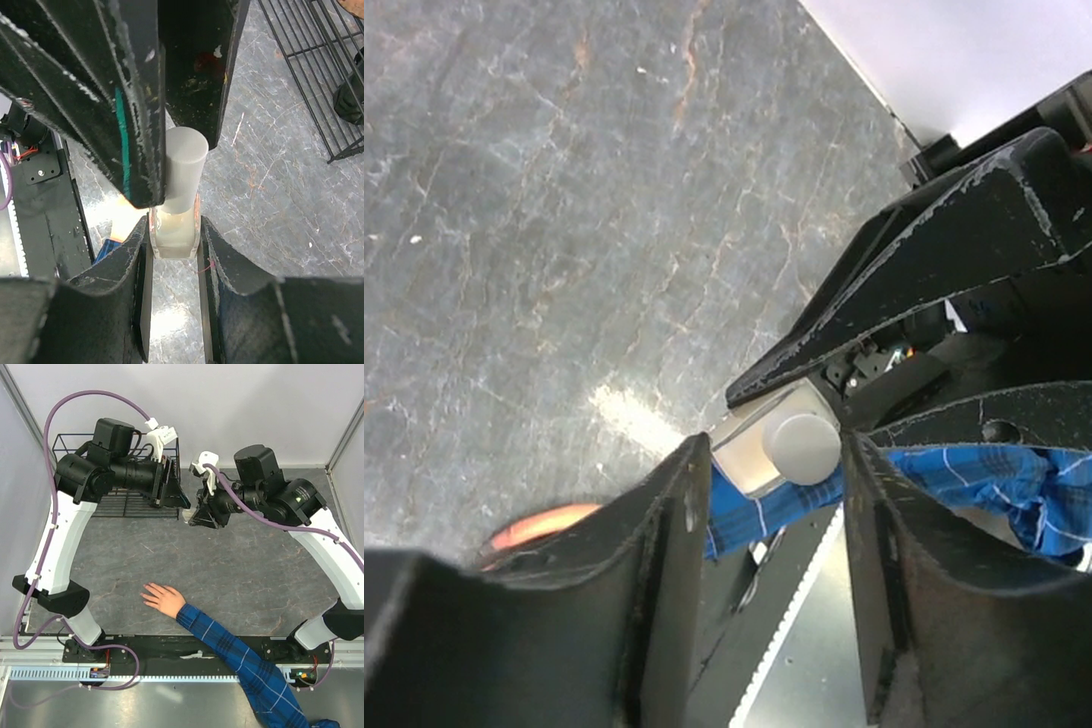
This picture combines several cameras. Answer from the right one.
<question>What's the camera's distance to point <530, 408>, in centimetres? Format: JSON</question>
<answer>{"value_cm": 51.5}</answer>
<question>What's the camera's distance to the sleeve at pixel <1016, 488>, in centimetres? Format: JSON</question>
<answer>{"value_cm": 68.2}</answer>
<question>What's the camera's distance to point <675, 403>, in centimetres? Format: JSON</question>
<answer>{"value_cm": 57.6}</answer>
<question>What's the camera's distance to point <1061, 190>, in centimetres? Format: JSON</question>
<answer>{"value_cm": 9.7}</answer>
